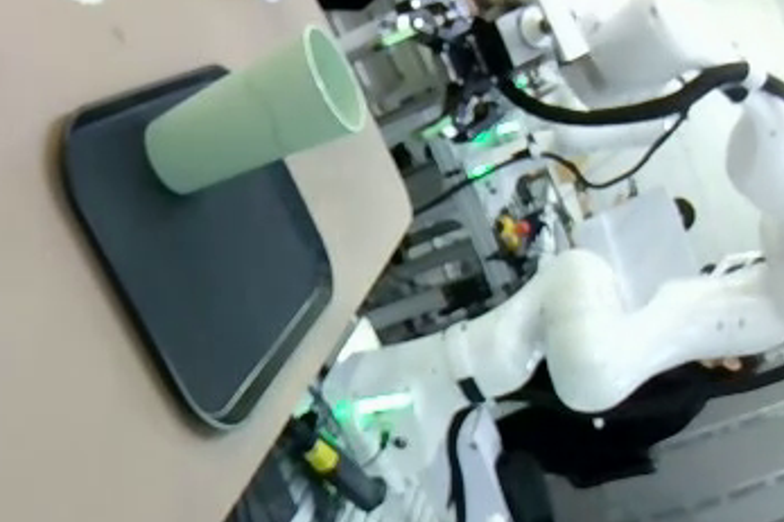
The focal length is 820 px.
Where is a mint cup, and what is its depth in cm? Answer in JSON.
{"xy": [290, 102], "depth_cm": 57.0}
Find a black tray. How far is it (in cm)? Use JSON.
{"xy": [220, 270], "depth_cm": 68.2}
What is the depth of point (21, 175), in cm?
50.7
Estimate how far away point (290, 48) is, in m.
0.57
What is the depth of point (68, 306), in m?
0.51
